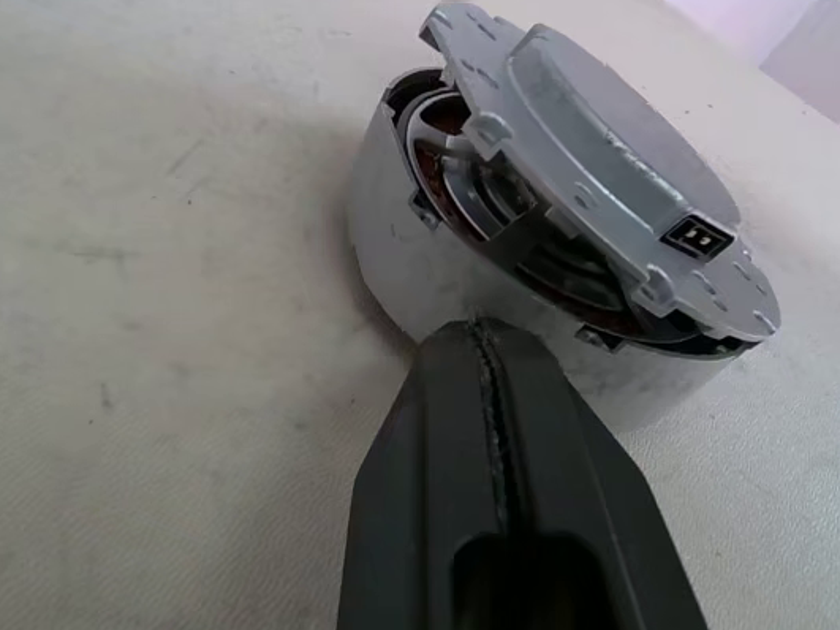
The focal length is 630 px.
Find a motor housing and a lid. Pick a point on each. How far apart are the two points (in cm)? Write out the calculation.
Motor housing: pixel (399, 241), depth ~ 10.8 cm
Lid: pixel (608, 168), depth ~ 10.3 cm
Difference across the image ~ 3.6 cm
Depth difference = 10.8 - 10.3 = 0.5 cm
Total distance = sqrt(difference across the image**2 + depth difference**2) = sqrt(3.6**2 + 0.5**2) = 3.6 cm
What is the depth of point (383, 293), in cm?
11.3
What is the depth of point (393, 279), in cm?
11.0
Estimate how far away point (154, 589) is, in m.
0.076
